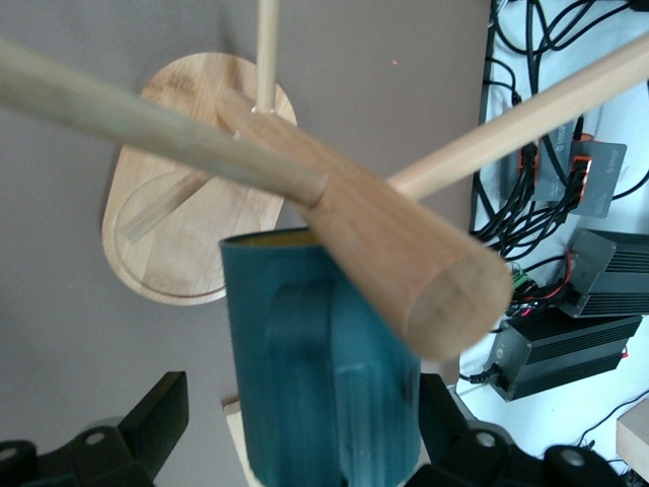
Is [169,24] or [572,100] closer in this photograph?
[572,100]

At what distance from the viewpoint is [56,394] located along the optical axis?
0.371 metres

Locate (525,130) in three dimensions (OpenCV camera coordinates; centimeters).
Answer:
(4.8, -2.9, 9.6)

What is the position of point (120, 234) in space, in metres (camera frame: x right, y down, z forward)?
(-0.169, -0.011, 0.318)

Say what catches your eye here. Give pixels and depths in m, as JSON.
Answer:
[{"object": "brown table", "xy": [61, 335], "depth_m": 0.347}, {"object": "dark teal cup", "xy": [325, 386], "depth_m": 0.114}, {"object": "wooden peg rack", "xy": [395, 244], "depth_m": 0.077}]

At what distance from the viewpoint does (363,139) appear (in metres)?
0.370

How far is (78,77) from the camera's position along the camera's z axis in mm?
64

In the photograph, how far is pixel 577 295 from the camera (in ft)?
1.827

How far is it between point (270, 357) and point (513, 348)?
560 mm

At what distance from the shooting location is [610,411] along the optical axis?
0.915 metres

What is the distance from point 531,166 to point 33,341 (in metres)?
0.498

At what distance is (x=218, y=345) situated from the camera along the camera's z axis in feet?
1.358

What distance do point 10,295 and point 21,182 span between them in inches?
3.88

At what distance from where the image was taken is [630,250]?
0.528 m

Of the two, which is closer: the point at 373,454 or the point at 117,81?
the point at 373,454

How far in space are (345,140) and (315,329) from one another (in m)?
0.281

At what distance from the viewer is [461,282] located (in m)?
0.070

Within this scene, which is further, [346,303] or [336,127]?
[336,127]
